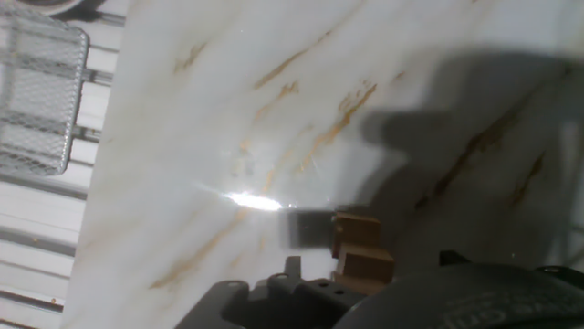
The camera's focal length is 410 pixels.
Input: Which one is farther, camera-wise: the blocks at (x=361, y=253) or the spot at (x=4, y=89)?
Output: The spot at (x=4, y=89).
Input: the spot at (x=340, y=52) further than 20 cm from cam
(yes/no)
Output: Yes.
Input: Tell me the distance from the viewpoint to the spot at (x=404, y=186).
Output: 31.2 cm.
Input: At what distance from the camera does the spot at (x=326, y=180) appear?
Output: 31.3 cm.
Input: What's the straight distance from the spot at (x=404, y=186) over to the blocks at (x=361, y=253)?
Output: 7.9 cm.
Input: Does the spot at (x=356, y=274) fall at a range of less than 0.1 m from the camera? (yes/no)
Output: No.
